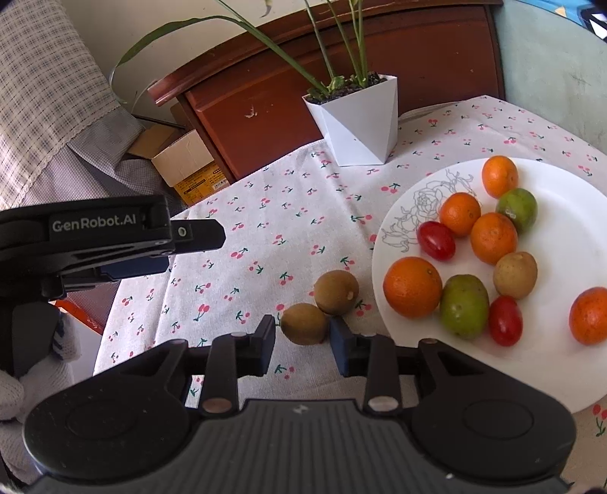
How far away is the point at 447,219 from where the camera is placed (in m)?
0.16

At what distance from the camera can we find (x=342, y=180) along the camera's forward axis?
0.930ft

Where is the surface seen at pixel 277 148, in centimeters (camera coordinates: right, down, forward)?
(-2.8, -14.0, 34.9)

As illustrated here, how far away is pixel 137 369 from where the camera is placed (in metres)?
0.07

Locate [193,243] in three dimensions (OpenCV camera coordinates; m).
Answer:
(-0.057, -0.007, 0.147)

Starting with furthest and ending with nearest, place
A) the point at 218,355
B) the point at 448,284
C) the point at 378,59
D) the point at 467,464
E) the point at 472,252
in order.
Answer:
1. the point at 378,59
2. the point at 472,252
3. the point at 448,284
4. the point at 218,355
5. the point at 467,464

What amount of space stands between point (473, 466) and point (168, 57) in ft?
2.73

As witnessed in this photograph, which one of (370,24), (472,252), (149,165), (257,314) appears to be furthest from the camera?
(149,165)

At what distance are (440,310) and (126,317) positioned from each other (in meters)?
0.29

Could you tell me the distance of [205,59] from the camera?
0.24 meters

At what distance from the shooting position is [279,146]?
347 mm

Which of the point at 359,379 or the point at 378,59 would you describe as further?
the point at 378,59

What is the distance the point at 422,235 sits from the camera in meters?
0.17

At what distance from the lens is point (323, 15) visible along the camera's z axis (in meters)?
0.22

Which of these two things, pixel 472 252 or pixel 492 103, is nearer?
pixel 472 252

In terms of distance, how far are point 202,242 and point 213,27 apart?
2.217ft

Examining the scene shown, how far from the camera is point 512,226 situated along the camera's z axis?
13.1cm

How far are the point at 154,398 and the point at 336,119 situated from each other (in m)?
0.25

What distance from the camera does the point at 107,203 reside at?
0.282ft

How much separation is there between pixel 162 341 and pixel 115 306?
12.0cm

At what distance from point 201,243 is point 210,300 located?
95mm

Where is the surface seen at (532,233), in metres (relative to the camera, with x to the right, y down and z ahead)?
(0.159, -0.016, 0.144)

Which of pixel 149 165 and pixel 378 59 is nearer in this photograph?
pixel 378 59
